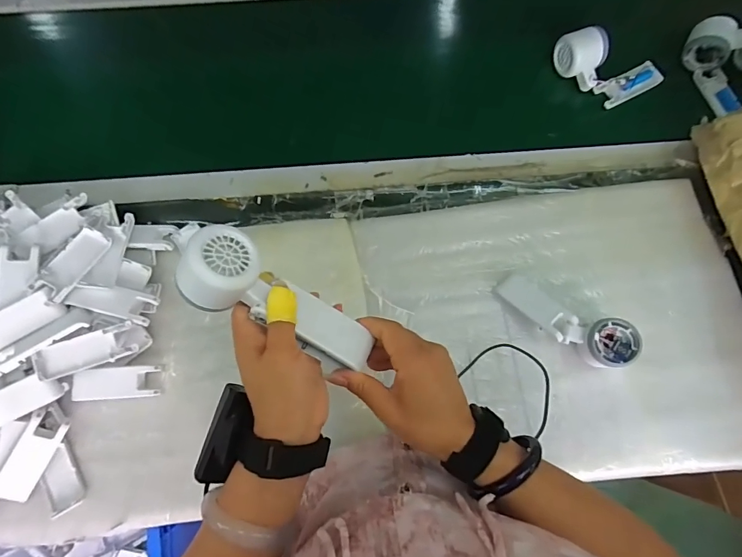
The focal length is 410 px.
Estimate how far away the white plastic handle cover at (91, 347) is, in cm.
48.5
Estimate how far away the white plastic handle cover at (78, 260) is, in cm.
50.0
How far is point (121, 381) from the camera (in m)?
0.504
